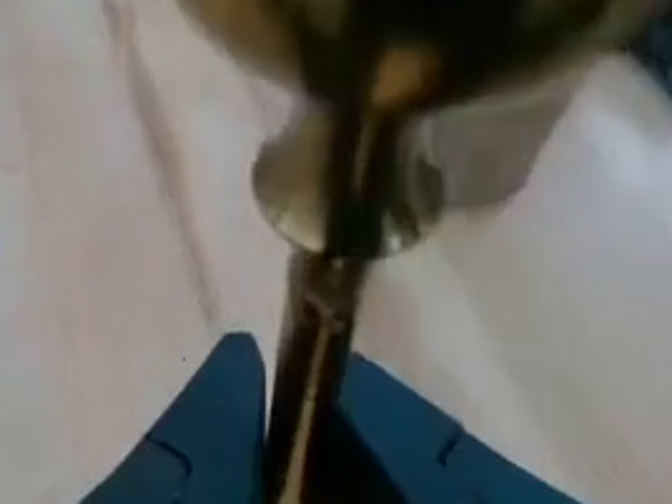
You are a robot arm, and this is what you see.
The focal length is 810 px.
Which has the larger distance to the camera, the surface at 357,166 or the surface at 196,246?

The surface at 196,246

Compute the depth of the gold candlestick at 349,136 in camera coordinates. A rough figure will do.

Approx. 0.06 metres

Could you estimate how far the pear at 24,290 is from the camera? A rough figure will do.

I can't find the pear in this picture.

